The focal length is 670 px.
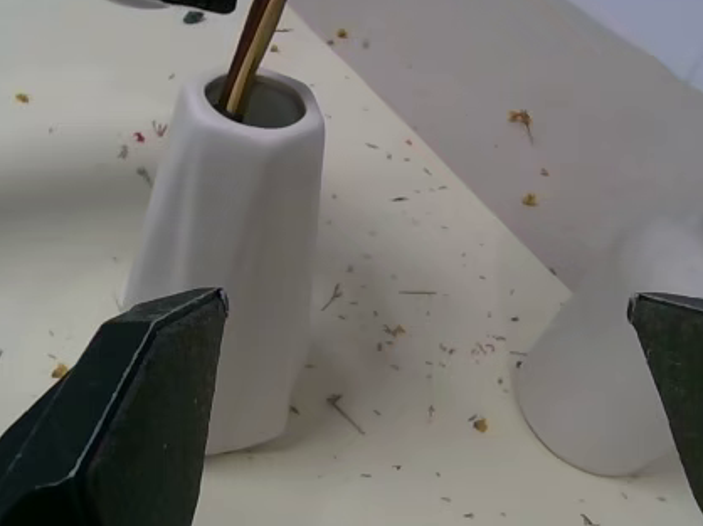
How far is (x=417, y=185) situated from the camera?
1.452 feet

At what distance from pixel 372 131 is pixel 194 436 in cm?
40.4

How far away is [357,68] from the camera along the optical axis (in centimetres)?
54.0

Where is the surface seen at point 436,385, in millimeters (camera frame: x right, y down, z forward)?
(42, 59, 326)

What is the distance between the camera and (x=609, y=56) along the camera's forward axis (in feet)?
2.323

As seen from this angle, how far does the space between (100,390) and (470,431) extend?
0.867 feet

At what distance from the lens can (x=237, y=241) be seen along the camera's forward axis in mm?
201

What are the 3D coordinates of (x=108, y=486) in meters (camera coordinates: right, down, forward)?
(-0.023, 0.021, 0.064)

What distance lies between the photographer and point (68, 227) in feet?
1.106

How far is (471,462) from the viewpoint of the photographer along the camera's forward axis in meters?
0.299

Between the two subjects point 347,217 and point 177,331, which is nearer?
point 177,331

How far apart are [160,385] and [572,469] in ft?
0.903

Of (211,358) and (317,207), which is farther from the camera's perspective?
(317,207)

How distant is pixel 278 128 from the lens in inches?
8.17

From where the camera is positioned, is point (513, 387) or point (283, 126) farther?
point (513, 387)

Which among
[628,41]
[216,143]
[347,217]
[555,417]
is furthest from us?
[628,41]

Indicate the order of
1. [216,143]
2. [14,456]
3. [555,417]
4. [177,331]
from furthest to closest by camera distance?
1. [555,417]
2. [216,143]
3. [177,331]
4. [14,456]

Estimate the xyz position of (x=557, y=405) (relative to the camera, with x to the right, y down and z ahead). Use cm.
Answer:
(9.0, 6.2, 28.9)

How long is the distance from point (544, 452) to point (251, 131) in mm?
214

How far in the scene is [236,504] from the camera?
259mm

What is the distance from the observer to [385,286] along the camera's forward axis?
14.39 inches

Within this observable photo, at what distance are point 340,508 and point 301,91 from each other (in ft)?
0.539

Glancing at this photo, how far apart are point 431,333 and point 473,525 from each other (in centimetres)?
10.2
